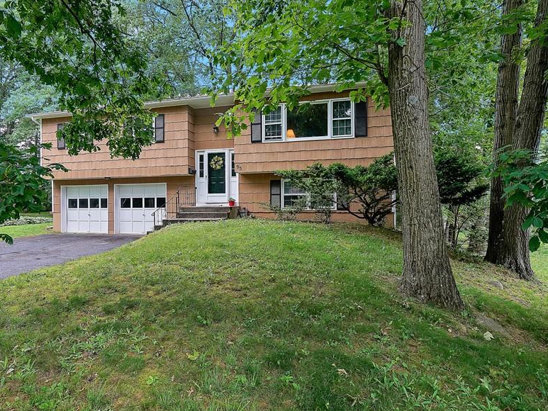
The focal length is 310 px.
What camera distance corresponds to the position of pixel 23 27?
3.97m

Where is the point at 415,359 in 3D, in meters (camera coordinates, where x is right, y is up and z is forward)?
(1.24, -1.37, 2.82)

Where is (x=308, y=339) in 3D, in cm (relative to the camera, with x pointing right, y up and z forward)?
(31, -130, 301)

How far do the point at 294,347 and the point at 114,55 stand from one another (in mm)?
4797

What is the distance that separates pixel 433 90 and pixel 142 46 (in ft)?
24.7

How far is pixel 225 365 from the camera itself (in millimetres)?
2552

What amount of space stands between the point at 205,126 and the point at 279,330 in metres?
10.7

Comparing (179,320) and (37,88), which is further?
(37,88)

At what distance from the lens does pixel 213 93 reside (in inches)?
181

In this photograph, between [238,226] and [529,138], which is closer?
[529,138]

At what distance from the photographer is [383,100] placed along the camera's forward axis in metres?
5.92

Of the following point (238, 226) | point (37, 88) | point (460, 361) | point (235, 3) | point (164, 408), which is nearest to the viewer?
point (164, 408)

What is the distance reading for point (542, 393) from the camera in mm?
2567

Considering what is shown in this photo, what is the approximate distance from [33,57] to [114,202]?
988 cm

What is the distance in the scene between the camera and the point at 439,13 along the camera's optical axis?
6.15m

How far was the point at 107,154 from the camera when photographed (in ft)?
40.8

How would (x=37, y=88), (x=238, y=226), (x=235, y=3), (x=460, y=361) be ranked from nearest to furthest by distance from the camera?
(x=460, y=361) → (x=235, y=3) → (x=238, y=226) → (x=37, y=88)

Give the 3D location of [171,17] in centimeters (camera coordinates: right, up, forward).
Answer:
(-592, 1067, 1761)

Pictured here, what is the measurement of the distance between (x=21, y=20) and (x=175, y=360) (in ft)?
16.4

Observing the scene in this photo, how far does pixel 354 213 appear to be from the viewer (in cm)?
924

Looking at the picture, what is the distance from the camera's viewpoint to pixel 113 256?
610cm

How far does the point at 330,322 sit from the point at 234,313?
3.43ft

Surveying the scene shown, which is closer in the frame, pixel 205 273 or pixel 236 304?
pixel 236 304
